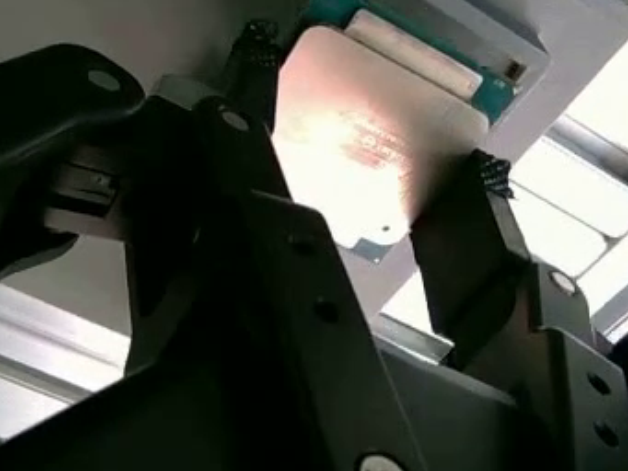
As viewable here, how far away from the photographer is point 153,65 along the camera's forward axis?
162mm

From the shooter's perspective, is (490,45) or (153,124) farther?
(490,45)

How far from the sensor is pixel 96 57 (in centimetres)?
10.7

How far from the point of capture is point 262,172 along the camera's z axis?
0.330 ft

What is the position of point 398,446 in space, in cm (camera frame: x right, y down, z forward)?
(0.8, 1.9, 6.8)

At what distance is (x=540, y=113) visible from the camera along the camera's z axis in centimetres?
16.9

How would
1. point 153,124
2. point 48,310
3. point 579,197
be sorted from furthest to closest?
point 48,310
point 579,197
point 153,124

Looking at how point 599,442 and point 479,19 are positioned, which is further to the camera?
point 479,19

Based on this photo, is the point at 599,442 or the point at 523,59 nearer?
the point at 599,442

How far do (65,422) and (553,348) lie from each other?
0.063 metres

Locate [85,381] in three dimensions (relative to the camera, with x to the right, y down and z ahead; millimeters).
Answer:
(-74, 47, 240)

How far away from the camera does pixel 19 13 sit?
0.155 m

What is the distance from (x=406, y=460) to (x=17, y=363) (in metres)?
0.199

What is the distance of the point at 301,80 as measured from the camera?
134 mm

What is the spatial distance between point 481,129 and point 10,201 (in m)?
0.088

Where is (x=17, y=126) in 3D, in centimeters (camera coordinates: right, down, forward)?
(-3.6, -1.3, 8.8)

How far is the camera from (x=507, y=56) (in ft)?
0.488

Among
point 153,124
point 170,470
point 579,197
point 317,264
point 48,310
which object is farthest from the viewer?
point 48,310

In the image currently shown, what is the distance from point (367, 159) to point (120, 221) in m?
0.056

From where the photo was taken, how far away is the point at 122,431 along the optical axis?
0.066 m

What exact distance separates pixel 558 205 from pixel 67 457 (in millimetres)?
161

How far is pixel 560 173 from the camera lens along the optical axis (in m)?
0.188

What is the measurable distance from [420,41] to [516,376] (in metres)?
0.064
